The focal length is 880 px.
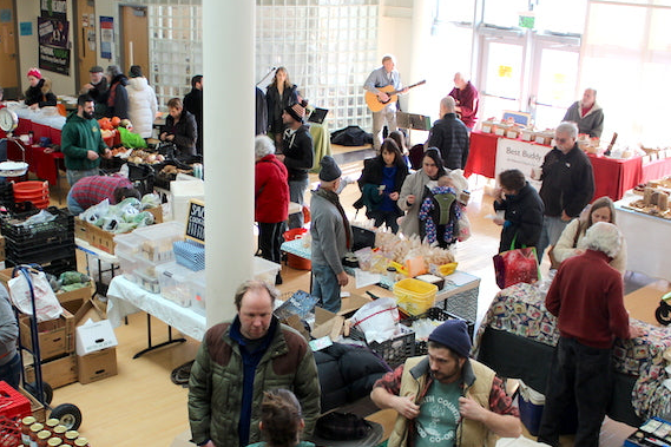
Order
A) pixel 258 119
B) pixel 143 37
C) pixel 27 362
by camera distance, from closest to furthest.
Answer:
1. pixel 27 362
2. pixel 258 119
3. pixel 143 37

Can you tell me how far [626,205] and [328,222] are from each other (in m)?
4.51

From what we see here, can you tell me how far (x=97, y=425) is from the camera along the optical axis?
6659 millimetres

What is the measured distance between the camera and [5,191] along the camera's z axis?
420 inches

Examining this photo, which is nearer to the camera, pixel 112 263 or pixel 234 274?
pixel 234 274

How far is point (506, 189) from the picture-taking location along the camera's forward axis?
7.81 metres

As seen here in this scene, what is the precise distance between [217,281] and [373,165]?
3589mm

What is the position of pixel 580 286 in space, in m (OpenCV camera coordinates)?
(1.61, 0.42, 5.95)

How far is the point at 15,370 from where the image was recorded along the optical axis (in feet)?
19.8

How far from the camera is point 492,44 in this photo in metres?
15.8

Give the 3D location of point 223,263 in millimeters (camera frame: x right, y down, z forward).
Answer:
(-779, 278, 6069)

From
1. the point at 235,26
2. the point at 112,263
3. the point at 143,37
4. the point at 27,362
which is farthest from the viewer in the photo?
the point at 143,37

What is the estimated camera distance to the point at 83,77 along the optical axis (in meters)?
17.8

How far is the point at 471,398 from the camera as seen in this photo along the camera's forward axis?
4131mm

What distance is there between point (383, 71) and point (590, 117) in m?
3.66

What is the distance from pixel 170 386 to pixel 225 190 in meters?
2.27

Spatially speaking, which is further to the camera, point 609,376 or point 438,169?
point 438,169

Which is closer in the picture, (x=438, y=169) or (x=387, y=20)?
(x=438, y=169)

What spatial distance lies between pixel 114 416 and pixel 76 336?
0.82 m

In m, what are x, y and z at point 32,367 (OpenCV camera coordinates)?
(-2.49, 1.18, 7.04)

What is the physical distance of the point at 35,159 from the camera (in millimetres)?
12463

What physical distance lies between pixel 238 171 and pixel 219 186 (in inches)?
6.6

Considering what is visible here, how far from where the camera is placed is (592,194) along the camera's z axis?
9.31m
